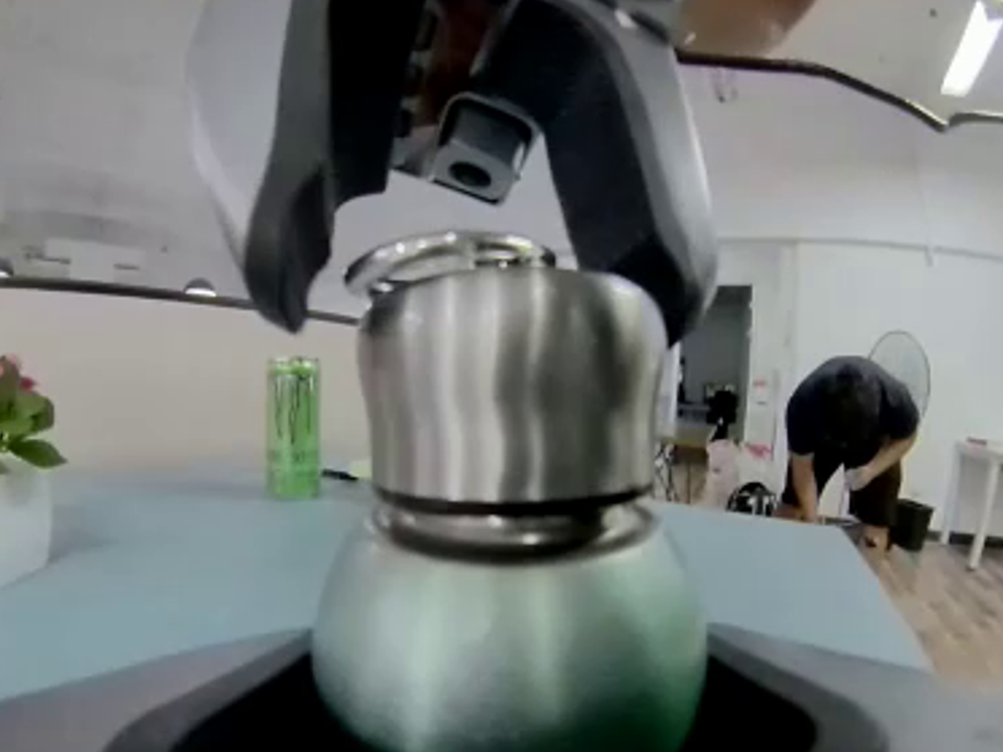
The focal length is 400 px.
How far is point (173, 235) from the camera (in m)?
4.669
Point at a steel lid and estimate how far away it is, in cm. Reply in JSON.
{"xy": [516, 392], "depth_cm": 6.2}
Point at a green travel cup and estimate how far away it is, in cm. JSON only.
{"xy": [505, 667], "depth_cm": 6.0}
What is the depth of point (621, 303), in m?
0.066
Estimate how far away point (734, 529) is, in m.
0.364
